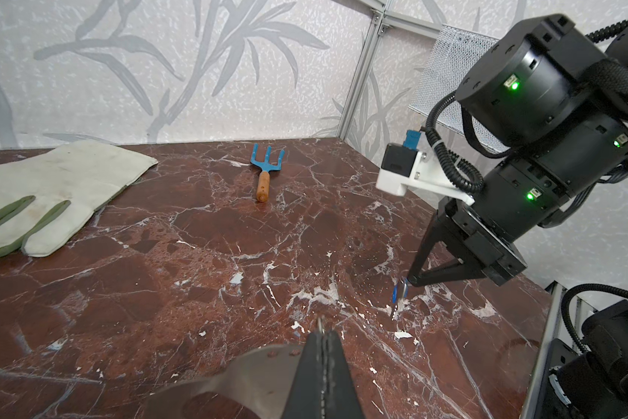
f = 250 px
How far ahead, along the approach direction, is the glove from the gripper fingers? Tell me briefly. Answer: The glove: 9.0 in.
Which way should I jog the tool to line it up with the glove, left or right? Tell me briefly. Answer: The glove? left.
